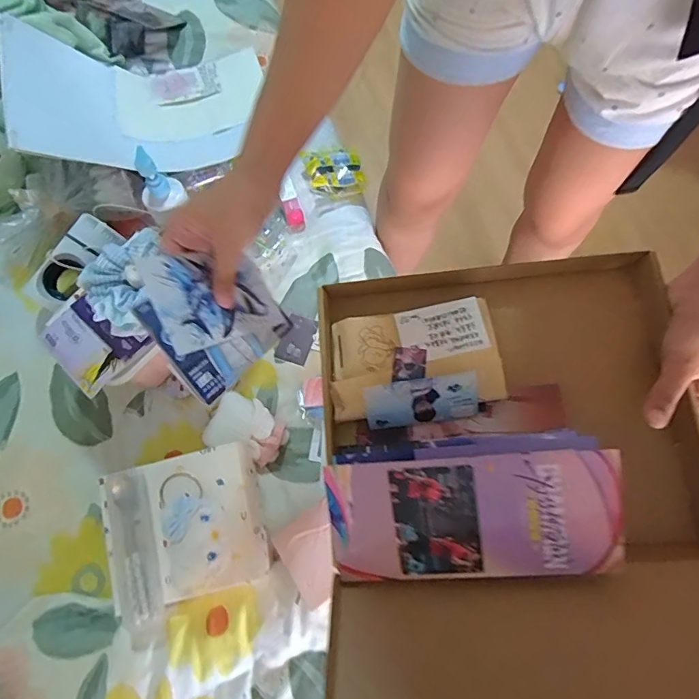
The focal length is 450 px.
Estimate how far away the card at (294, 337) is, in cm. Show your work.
Endpoints: (304, 317), (287, 362)
Physical size ≈ 8.4 cm
Size in pixels = sqrt((304 - 287)^2 + (362 - 317)^2) = 48 px
Distance from the camera = focal length * physical size / size in pixels = 450 * 8.4 / 48 = 78.8 cm
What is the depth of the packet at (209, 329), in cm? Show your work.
Endpoints: (151, 247), (254, 363)
Physical size ≈ 14.5 cm
Size in pixels = sqrt((254 - 151)^2 + (363 - 247)^2) = 155 px
Distance from the camera = focal length * physical size / size in pixels = 450 * 14.5 / 155 = 42.1 cm
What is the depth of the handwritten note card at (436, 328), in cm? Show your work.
Endpoints: (399, 340), (487, 320)
Physical size ≈ 8.5 cm
Size in pixels = sqrt((487 - 399)^2 + (340 - 320)^2) = 90 px
Distance from the camera = focal length * physical size / size in pixels = 450 * 8.5 / 90 = 42.5 cm
